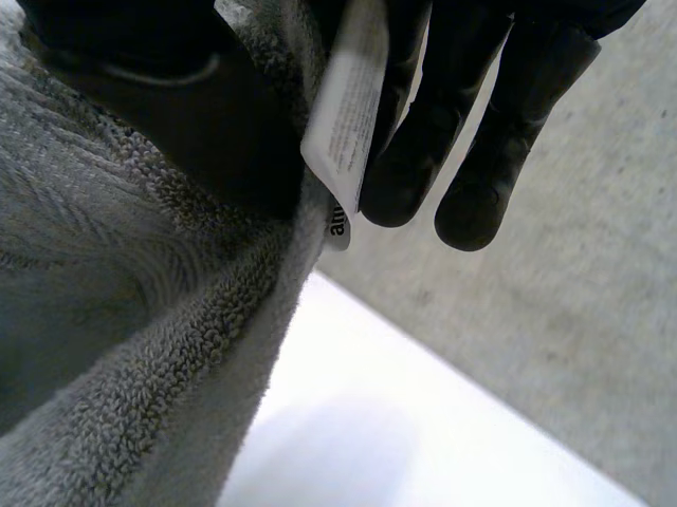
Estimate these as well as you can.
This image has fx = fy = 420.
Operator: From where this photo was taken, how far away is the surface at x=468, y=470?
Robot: 48.0 centimetres
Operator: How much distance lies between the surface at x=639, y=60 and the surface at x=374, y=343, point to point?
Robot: 50.5 centimetres
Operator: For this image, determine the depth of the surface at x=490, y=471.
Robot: 49.4 centimetres
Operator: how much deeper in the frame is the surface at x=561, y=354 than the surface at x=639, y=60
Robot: 9.4 centimetres
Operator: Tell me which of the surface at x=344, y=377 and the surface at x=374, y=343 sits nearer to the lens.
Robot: the surface at x=344, y=377
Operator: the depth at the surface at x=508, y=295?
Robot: 61.9 centimetres
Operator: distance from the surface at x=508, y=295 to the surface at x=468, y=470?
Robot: 25.6 centimetres
